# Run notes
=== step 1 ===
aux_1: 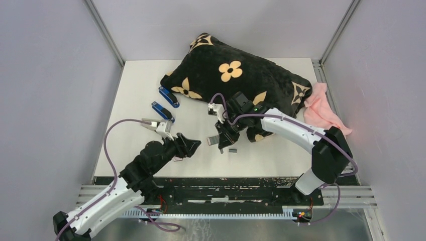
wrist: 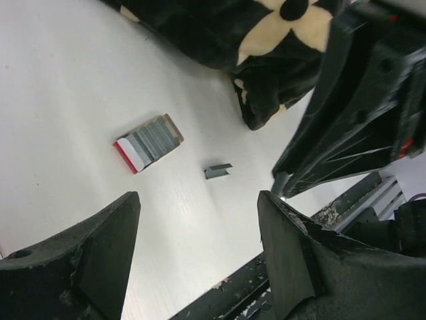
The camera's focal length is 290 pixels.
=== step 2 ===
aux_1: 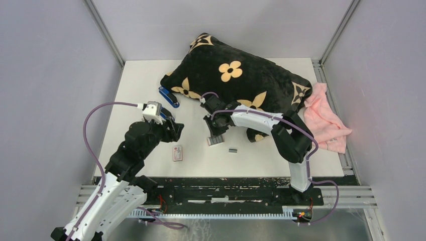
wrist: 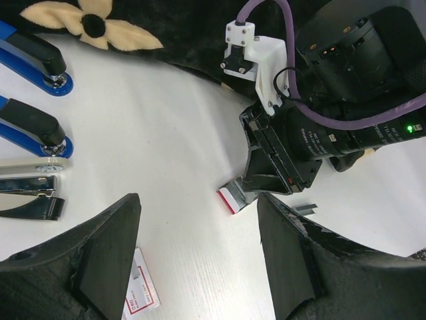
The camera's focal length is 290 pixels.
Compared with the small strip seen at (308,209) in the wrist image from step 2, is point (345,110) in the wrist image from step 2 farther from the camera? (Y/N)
N.
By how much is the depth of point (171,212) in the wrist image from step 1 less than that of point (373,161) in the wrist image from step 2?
19.9 cm.
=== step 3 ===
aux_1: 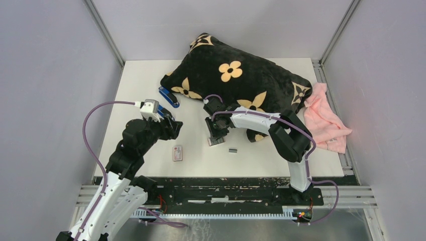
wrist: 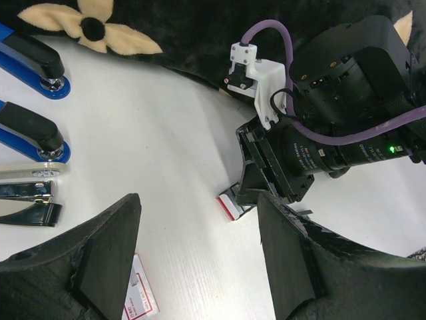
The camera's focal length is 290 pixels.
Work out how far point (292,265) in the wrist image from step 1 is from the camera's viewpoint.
9.6 cm.
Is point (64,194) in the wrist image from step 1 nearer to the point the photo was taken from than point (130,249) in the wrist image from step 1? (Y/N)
N.
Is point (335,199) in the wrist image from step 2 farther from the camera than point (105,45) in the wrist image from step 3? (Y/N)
Y.
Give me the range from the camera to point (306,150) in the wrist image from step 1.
21.6 cm.
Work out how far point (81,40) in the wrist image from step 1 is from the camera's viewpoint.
30.3 cm.
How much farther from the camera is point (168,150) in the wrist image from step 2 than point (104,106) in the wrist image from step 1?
9.5 cm.
